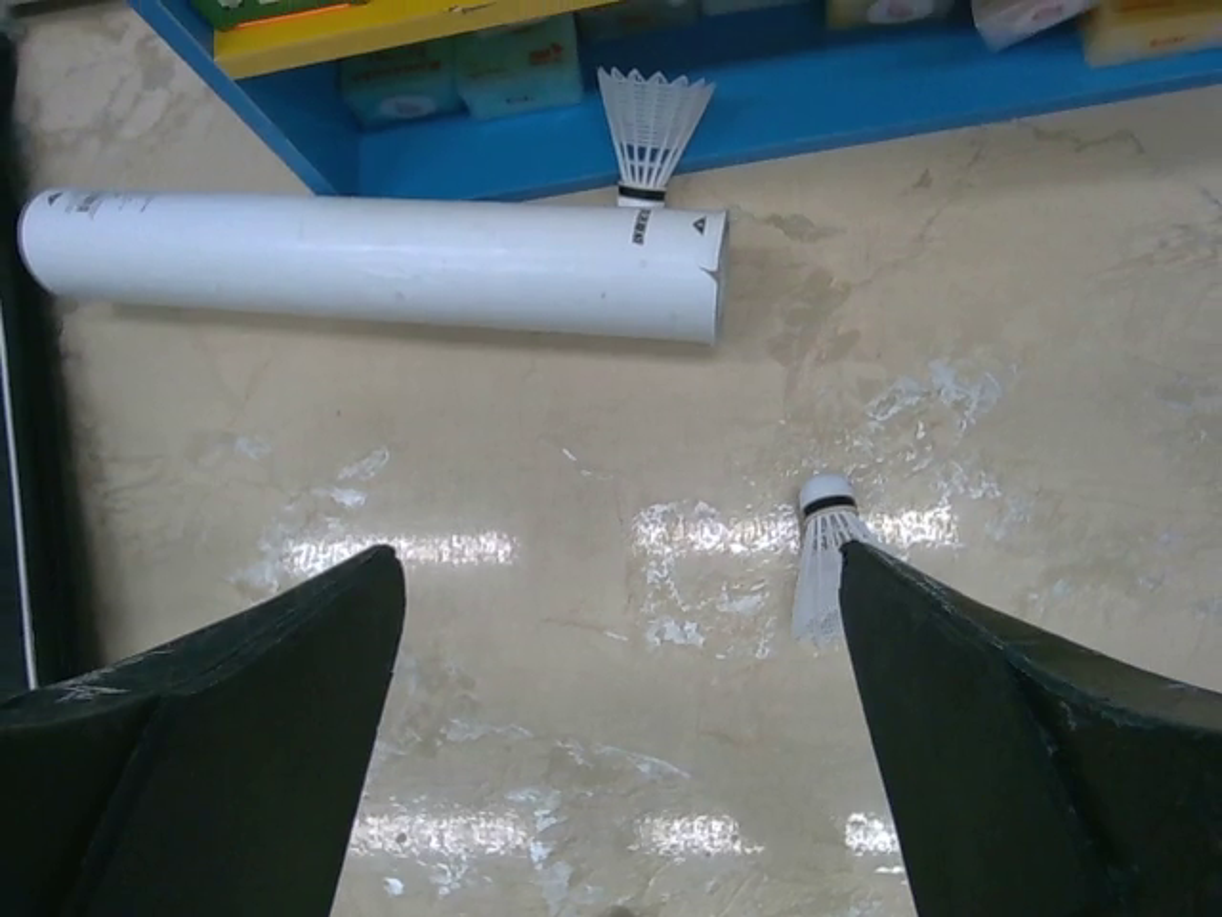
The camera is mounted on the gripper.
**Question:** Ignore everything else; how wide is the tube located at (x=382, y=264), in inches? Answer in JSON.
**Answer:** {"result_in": 2.4}

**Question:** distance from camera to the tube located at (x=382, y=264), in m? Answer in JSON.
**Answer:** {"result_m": 0.379}

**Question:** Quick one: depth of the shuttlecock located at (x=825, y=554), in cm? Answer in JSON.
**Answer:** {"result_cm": 34.2}

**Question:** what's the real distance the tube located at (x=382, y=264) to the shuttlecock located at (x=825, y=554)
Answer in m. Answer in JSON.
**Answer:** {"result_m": 0.260}

